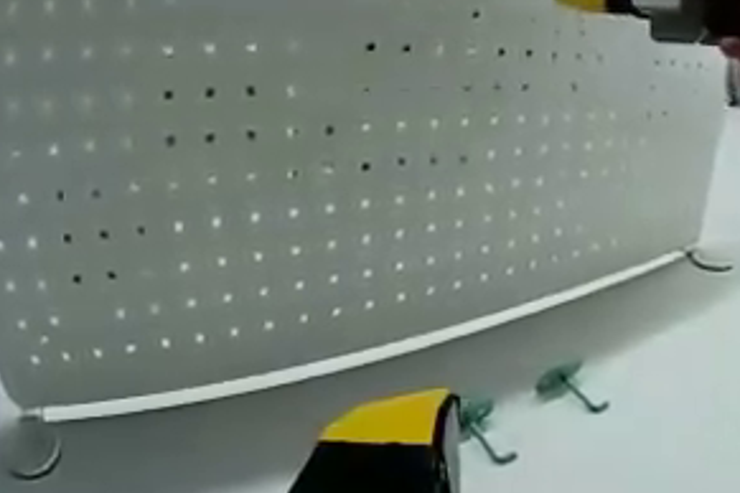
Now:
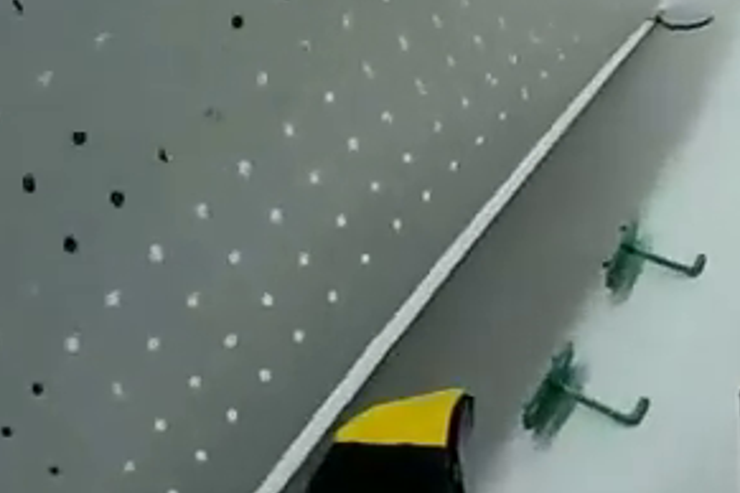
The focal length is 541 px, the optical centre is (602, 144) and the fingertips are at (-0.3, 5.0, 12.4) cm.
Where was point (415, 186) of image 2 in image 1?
[426, 281]
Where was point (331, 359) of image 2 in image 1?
[315, 345]
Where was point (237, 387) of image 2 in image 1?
[248, 319]
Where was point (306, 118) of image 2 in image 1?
[380, 202]
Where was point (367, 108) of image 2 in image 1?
[421, 217]
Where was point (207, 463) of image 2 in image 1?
[201, 344]
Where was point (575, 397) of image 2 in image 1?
[475, 433]
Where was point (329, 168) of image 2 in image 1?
[377, 239]
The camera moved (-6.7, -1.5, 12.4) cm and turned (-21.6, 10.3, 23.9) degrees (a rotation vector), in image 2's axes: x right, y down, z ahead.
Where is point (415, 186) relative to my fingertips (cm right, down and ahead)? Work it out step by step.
Same point in image 1: (426, 281)
Lens distortion: too large to triangulate
Depth by eye ≈ 26.8 cm
Right of the camera ≈ -9.7 cm
Down from the camera ≈ 2.2 cm
Offset = (right, down, depth) - fingertips = (-9.7, 2.2, 26.8) - (-0.3, 5.0, 12.4) = (-9.4, -2.8, 14.4) cm
Between the fingers? no
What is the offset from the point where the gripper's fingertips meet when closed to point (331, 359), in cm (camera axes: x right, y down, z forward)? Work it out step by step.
Same point in image 1: (315, 345)
Lens distortion: too large to triangulate
Depth by eye ≈ 22.2 cm
Right of the camera ≈ -13.1 cm
Down from the camera ≈ 10.4 cm
Offset = (right, down, depth) - fingertips = (-13.1, 10.4, 22.2) - (-0.3, 5.0, 12.4) = (-12.8, 5.4, 9.8) cm
Between the fingers? no
